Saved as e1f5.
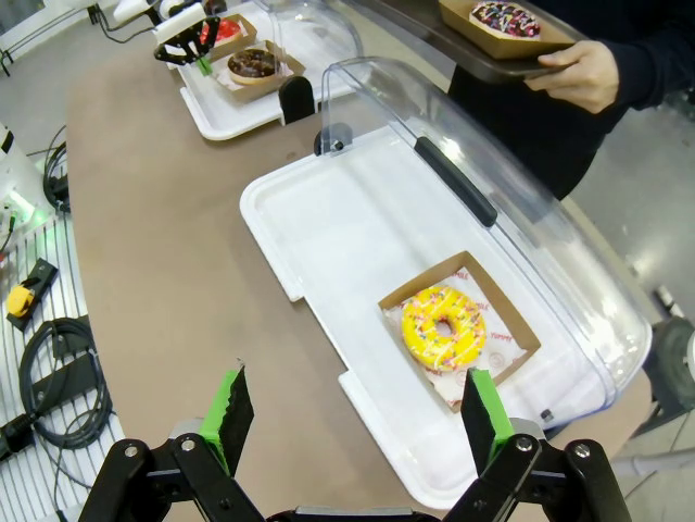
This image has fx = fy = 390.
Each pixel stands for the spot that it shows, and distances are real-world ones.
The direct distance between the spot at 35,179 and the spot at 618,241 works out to 221.0 cm.
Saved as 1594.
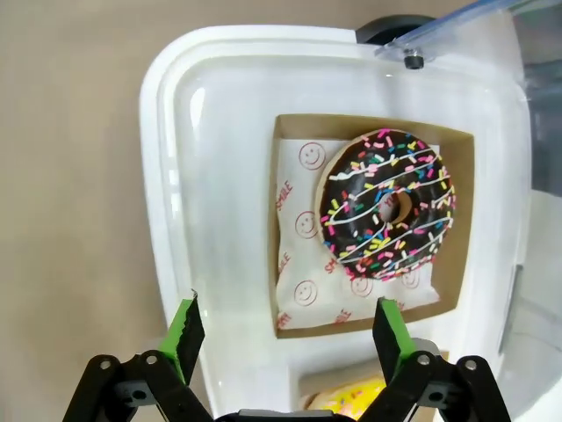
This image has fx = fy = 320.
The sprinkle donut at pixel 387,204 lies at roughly 19.1 cm from the camera.
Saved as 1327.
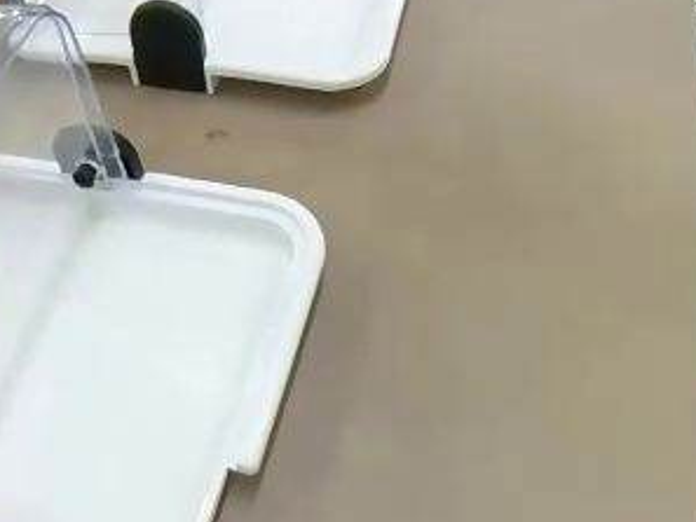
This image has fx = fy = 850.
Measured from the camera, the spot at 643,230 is 55.3 cm away.
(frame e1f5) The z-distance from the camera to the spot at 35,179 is 66.3 cm.
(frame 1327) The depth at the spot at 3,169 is 54.0 cm.
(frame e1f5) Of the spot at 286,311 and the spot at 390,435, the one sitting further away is the spot at 286,311.
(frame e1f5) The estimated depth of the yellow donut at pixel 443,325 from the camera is 41.0 cm.
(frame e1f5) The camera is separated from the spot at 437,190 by 52.4 cm.
